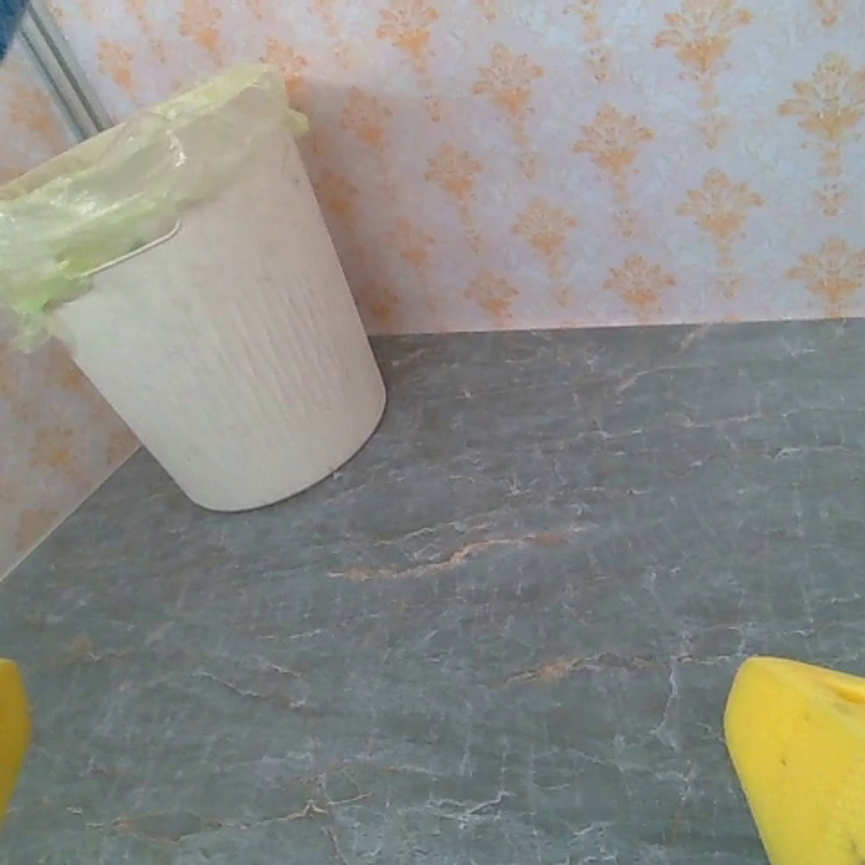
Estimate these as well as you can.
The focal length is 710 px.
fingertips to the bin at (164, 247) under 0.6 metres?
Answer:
yes
